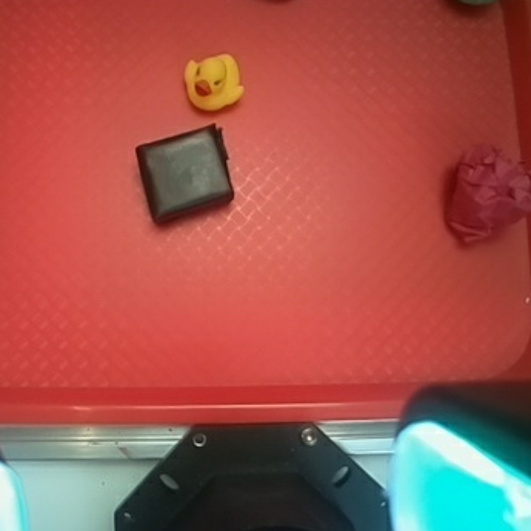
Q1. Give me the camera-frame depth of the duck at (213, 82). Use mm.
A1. About 280 mm.

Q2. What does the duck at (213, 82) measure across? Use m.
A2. 0.032 m or so.

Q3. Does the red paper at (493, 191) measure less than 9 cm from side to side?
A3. Yes.

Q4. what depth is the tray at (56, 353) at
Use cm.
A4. The depth is 28.9 cm.

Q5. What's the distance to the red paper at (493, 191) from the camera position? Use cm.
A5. Depth: 26.5 cm.

